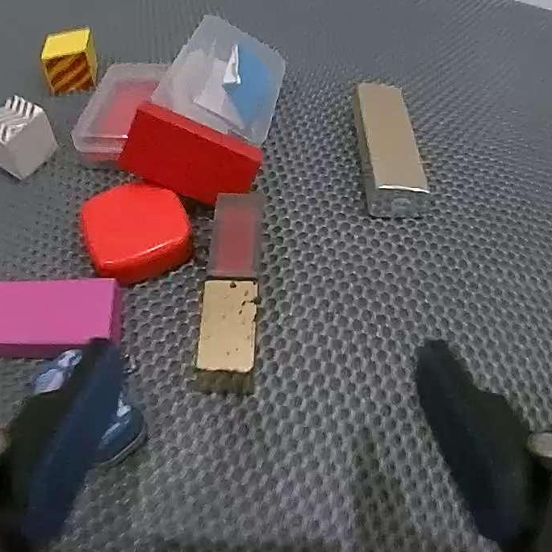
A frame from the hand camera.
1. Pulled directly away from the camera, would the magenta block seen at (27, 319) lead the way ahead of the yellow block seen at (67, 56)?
No.
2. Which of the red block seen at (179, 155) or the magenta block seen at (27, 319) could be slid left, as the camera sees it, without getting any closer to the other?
The magenta block.
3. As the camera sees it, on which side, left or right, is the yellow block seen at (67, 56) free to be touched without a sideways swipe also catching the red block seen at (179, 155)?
Left.
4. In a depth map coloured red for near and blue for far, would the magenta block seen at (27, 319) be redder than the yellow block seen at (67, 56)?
Yes.
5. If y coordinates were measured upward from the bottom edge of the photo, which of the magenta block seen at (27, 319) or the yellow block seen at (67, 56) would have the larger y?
The yellow block.
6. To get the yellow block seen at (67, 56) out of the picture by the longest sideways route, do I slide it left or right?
Right.
